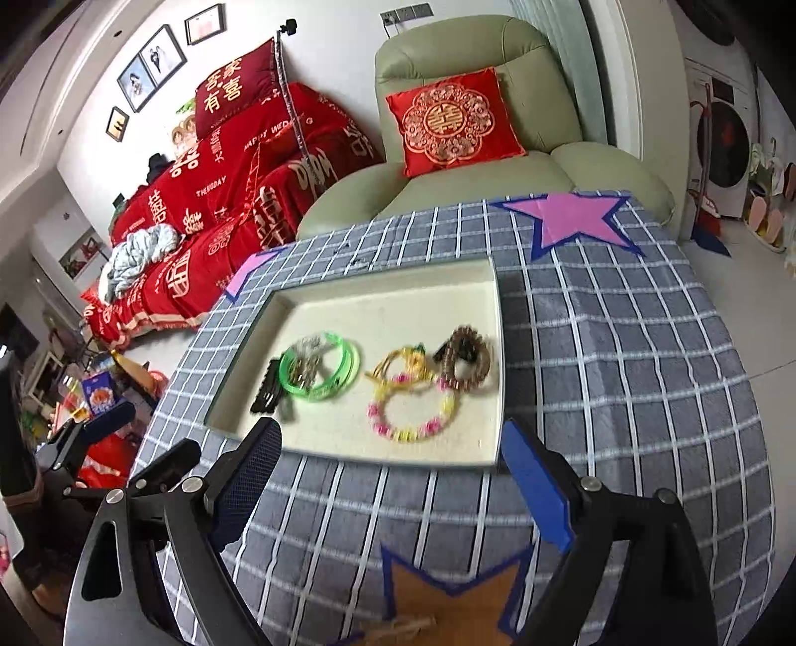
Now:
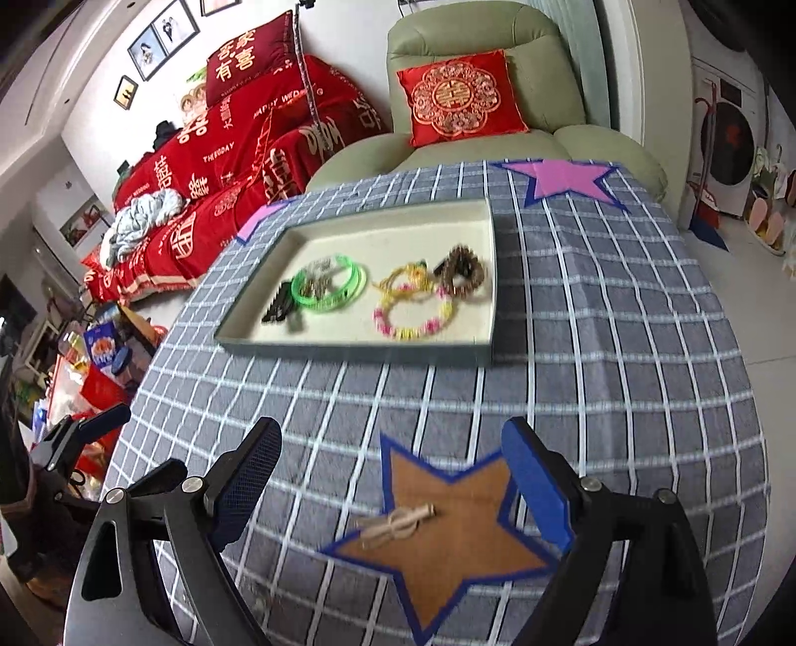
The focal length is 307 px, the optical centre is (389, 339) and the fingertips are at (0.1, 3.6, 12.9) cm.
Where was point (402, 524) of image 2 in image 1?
[404, 630]
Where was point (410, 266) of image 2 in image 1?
[407, 350]
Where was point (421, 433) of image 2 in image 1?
[422, 546]
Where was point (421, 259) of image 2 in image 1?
[419, 343]
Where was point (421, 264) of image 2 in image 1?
[419, 349]
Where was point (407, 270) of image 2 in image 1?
[404, 354]
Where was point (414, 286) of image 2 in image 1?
[411, 377]
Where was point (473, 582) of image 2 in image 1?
out of view
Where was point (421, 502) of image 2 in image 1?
[423, 613]
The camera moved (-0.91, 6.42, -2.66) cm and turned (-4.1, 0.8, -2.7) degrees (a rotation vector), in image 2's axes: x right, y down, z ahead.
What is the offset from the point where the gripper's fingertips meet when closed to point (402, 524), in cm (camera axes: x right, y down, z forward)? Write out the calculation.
Match in image 1: (404, 630)
Lens distortion: too large to triangulate
Estimated depth ≈ 17.6 cm
Right of the camera ≈ 0.8 cm
Down from the camera ≈ 12.2 cm
From the fingertips = (right, down, depth) − fingertips = (0.8, 12.2, 17.6) − (0.1, 3.6, 12.9) = (0.7, 8.6, 4.7) cm
Would the fingertips close on that exact spot? no
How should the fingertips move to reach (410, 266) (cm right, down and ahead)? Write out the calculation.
Match in image 1: (407, 350)
Lens distortion: small
Without the rotation = (407, 350) rotated by (4.1, -0.8, 2.7) degrees = (403, 329)
Disparity in y = 329 − 266 = 63 px
Pixels from centre = 329 − 339 = -10 px
Depth = (focal length × move down − pixels from centre × move ahead) / disparity = (307 × 6.42 − (-10) × (-2.66)) / 63 = (1970.94 − 26.6) / 63 = 1944.34 / 63 = 30.9 cm
Right of the camera ≈ 2.1 cm
Down from the camera ≈ -7.5 cm
From the fingertips = (right, down, depth) − fingertips = (2.1, -7.5, 30.9) − (0.1, 3.6, 12.9) = (2.0, -11.1, 18.0) cm
Would the fingertips close on that exact spot? no
